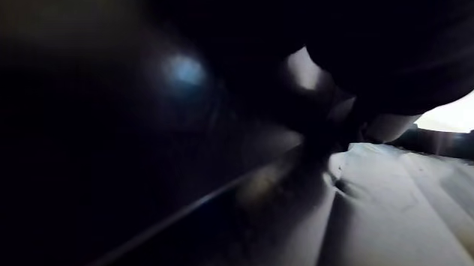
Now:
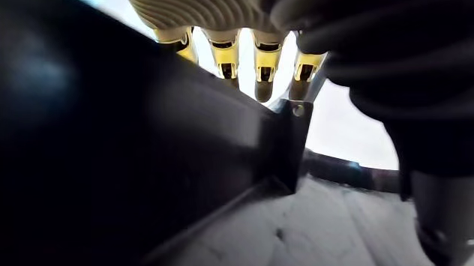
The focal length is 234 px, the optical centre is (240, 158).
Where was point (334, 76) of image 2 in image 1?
moved
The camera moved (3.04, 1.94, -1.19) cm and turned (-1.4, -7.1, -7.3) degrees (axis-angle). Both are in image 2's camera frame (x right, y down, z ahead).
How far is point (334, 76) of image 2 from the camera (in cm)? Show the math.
Same point in image 1: it moved, so can't triangulate
Depth ≈ 7.6 cm
